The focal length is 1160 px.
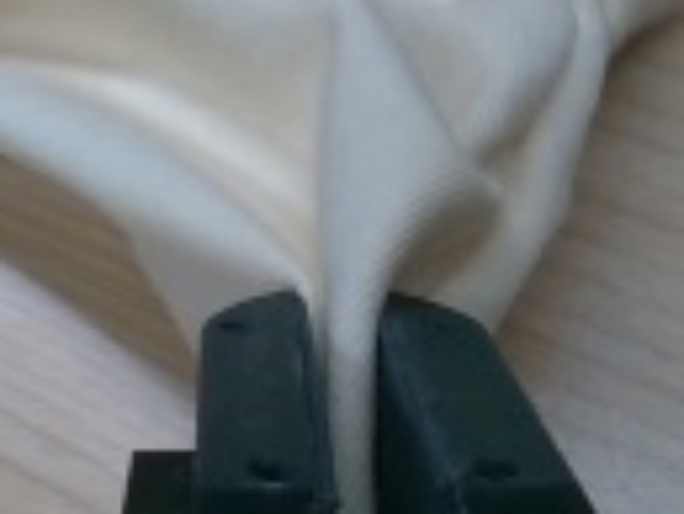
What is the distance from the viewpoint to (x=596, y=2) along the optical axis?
15.3 centimetres

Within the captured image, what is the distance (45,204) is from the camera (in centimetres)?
16.4

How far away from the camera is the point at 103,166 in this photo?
141mm

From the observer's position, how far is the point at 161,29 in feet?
0.481

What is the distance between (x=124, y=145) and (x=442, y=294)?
4.4 cm

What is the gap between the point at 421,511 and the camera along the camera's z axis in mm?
82

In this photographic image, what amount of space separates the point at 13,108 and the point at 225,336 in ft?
0.230

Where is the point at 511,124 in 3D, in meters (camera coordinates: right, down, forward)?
(0.019, -0.015, 0.138)

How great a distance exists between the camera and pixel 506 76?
0.460ft

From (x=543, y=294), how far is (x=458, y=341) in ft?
0.164

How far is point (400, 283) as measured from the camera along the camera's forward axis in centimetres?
11.9

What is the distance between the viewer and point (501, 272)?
13.6cm

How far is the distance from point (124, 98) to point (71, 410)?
4.2 cm

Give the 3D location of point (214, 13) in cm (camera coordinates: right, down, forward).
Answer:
(-1.6, -3.0, 14.1)

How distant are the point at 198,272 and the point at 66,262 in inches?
1.42

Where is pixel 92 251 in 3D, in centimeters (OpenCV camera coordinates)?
(-3.5, -0.1, 16.0)

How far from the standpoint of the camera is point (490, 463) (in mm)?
79

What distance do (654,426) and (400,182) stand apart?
4.7cm
